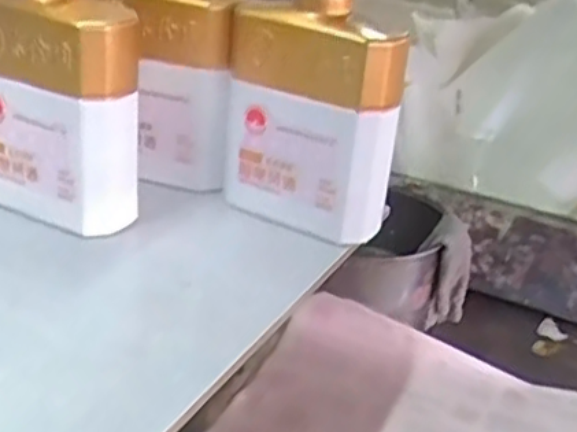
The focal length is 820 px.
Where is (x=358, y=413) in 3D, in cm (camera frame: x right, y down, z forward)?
(4.9, 13.9, 57.5)

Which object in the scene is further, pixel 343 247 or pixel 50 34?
pixel 343 247

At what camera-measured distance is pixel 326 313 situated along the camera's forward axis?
60.0cm

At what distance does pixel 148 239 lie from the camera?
54.0cm

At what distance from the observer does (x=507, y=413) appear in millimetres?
573

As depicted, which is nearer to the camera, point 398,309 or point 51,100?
point 51,100

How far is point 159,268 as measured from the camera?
1.770ft

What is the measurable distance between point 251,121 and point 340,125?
0.068 metres

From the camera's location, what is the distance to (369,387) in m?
0.589

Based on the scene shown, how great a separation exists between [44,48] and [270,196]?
0.562 feet

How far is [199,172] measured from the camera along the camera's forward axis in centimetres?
57.1

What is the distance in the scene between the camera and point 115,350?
0.560m

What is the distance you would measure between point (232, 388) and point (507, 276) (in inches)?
10.32

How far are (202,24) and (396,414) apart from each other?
0.968 feet

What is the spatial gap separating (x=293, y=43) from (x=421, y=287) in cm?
22.7

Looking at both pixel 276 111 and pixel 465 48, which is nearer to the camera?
pixel 276 111

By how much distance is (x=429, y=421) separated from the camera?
56.1 cm

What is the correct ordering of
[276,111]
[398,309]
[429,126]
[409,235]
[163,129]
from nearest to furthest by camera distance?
1. [276,111]
2. [163,129]
3. [398,309]
4. [409,235]
5. [429,126]

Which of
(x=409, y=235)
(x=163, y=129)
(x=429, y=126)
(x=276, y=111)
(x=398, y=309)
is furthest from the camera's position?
(x=429, y=126)

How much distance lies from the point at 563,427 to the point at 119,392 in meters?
0.308

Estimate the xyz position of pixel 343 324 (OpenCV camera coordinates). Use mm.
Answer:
(40, 79, 599)

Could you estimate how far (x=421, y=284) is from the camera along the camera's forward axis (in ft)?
2.060

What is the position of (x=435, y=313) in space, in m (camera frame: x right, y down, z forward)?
(0.115, 0.076, 0.644)
